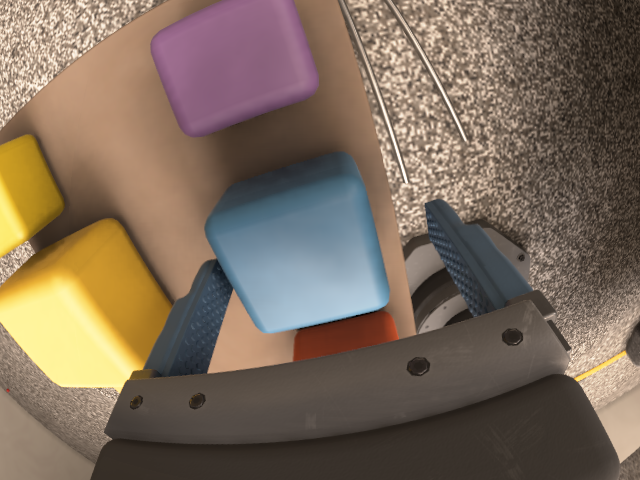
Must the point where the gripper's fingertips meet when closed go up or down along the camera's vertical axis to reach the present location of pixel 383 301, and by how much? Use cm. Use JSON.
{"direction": "down", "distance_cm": 2.5}

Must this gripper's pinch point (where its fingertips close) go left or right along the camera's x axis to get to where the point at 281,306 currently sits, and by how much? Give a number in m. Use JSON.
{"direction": "left", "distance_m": 0.019}

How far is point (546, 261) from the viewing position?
78.3cm

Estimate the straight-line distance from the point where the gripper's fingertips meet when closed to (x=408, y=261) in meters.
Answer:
0.60

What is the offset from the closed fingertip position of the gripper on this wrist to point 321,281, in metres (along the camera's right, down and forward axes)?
(0.000, 0.014, -0.018)

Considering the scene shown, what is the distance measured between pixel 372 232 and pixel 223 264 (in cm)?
6.4

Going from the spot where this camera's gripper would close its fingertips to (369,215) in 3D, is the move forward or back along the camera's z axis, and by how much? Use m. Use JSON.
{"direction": "back", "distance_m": 0.030}

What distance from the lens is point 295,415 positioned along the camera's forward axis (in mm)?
56

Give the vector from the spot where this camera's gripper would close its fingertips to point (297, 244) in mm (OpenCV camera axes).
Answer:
(-10, -2, -28)

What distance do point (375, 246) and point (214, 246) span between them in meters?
0.07

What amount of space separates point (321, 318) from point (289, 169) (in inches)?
2.81

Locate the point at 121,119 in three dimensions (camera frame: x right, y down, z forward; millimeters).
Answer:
(-109, -66, 144)

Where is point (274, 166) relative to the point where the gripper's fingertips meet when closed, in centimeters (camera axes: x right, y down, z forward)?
(-2.5, -4.2, 0.7)

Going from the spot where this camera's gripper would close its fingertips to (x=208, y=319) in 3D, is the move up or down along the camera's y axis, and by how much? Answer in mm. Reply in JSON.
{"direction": "down", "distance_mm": 31}

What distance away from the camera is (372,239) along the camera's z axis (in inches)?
5.07

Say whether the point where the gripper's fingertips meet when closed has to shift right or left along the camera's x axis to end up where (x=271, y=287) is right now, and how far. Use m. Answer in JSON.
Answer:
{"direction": "left", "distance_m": 0.022}

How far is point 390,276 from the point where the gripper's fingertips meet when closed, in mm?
64

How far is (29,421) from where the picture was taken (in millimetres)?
1445

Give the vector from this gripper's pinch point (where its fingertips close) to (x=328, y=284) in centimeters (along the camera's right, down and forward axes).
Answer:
(0.3, 1.5, -1.8)

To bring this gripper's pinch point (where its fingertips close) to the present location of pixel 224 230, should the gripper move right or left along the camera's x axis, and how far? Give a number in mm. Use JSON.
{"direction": "left", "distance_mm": 39}
